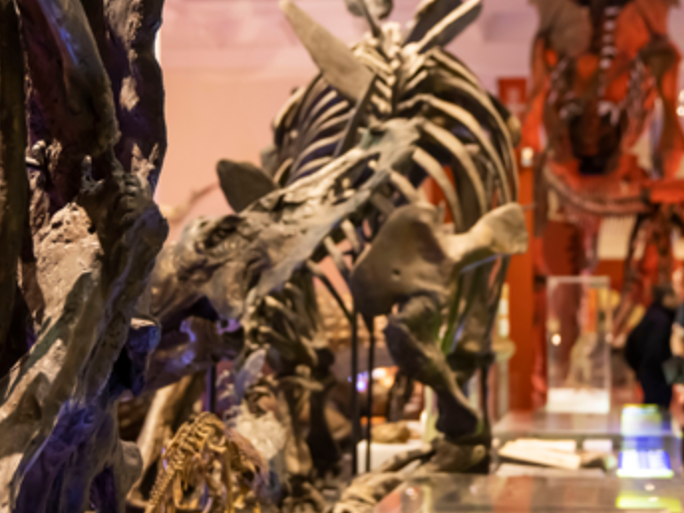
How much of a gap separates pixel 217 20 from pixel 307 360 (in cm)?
1183

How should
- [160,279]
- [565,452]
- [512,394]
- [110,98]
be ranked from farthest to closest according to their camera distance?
1. [512,394]
2. [565,452]
3. [160,279]
4. [110,98]

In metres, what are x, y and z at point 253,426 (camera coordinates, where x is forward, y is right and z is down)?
(4.49, -0.34, 0.66)

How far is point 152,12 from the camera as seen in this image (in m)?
2.08

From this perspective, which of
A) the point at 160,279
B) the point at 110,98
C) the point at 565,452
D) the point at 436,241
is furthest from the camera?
the point at 565,452

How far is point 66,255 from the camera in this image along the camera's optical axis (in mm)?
1938

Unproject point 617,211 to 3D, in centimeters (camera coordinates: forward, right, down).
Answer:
(1254, 298, -48)

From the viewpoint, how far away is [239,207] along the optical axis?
17.9 ft

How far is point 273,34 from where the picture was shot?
55.6 ft

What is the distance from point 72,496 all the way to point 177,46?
15.7 m

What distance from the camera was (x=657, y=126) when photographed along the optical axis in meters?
12.1

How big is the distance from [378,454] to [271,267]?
400 cm

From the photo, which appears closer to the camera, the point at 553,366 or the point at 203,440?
the point at 203,440

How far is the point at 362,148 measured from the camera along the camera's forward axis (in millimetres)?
5486

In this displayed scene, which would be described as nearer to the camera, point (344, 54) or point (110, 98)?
point (110, 98)

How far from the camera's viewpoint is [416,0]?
53.3 ft

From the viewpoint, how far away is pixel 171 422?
5.24 metres

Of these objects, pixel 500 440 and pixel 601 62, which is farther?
pixel 601 62

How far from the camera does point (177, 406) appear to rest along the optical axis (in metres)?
5.26

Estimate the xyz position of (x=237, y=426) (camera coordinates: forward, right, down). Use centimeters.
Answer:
(448, -40, 65)

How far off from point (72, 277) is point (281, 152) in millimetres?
5171

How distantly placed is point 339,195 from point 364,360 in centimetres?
497

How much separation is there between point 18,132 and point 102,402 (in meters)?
0.52
